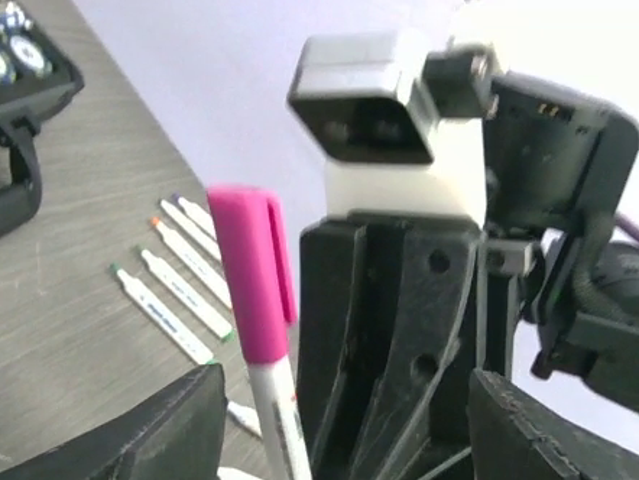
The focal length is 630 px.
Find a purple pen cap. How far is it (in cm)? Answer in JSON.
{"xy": [246, 216], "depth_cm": 12.6}
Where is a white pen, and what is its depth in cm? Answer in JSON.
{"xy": [136, 291], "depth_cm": 49.1}
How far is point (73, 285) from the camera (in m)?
0.445
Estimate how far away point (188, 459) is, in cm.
11.3
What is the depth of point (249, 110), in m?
0.662
